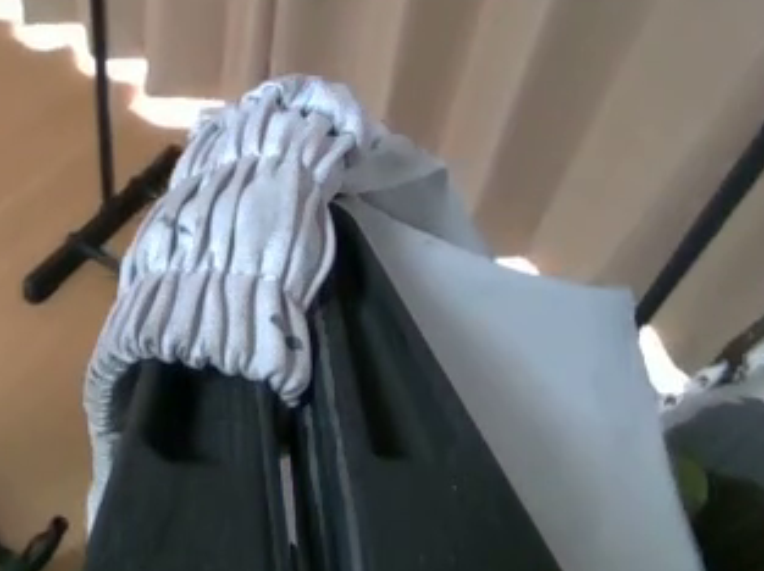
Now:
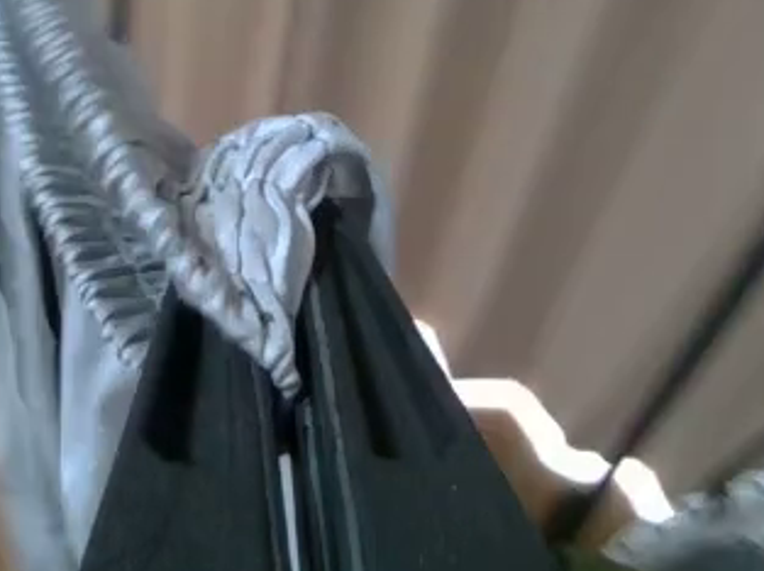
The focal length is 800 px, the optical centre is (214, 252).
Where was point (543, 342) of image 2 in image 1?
[555, 208]
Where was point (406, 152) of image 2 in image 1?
[407, 28]
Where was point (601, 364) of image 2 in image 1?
[612, 235]
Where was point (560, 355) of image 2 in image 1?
[572, 220]
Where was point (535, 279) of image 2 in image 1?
[544, 152]
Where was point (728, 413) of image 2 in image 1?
[740, 276]
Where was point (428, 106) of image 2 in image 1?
out of view
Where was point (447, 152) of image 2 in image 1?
[451, 25]
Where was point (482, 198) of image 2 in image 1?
[488, 72]
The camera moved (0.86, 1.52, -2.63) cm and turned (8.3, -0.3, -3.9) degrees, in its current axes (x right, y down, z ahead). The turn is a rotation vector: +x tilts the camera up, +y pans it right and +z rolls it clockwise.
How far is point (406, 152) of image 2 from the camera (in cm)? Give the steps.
Match in image 1: (407, 28)
Lens distortion: small
Without the rotation = (407, 28) rotated by (-8.3, 0.3, 3.9) degrees = (417, 162)
Shift in x = 417 - 406 = 11 px
Pixels from centre = 417 - 214 = 203 px
Depth = (focal length × move right - pixels from centre × move ahead) / shift = (800 × 0.86 - 203 × (-2.63)) / 11 = (688 - (-533.89)) / 11 = 1221.89 / 11 = 111.1 cm
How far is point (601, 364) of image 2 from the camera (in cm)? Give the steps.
Match in image 1: (612, 235)
Lens distortion: small
Without the rotation = (612, 235) rotated by (-8.3, 0.3, 3.9) degrees = (617, 379)
Shift in x = 617 - 601 = 16 px
Pixels from centre = 617 - 214 = 403 px
Depth = (focal length × move right - pixels from centre × move ahead) / shift = (800 × 0.86 - 403 × (-2.63)) / 16 = (688 - (-1059.89)) / 16 = 1747.89 / 16 = 109.2 cm
